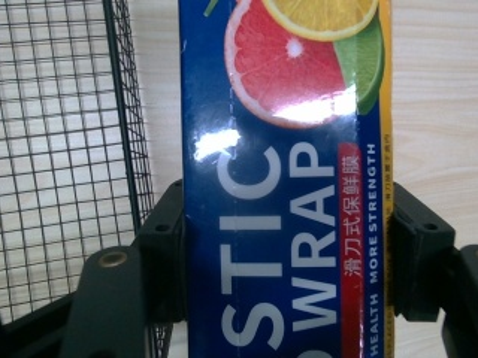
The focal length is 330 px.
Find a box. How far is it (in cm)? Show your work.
Position in the image: (287, 73)
Endpoints: (184, 179), (390, 177)
Apparent span = sqrt((390 - 184)^2 + (179 - 177)^2) = 206 px
True span: about 4.7 cm
Distance from the camera = focal length * true span / apparent span = 330 * 4.7 / 206 = 7.5 cm
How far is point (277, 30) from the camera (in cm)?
7.3
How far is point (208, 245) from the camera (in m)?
0.07
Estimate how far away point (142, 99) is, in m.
0.24
